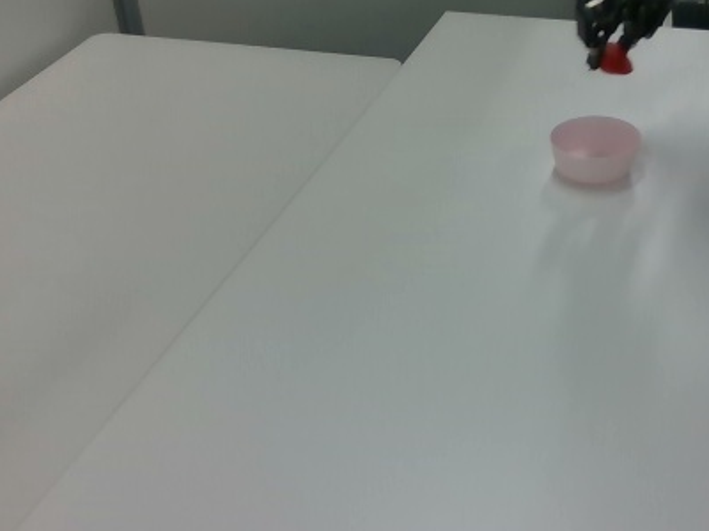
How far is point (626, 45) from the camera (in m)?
1.444
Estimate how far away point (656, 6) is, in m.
1.410
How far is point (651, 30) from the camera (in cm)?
143.1
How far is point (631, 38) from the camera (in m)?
1.431
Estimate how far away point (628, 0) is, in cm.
137.4
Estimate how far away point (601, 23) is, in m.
1.409
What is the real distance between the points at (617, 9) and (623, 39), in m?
0.077
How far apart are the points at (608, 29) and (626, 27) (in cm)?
5.3
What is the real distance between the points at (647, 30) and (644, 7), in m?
0.053
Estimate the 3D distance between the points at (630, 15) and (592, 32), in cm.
5.4
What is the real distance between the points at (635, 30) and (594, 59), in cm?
6.3
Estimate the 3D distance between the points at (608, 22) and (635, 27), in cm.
3.6
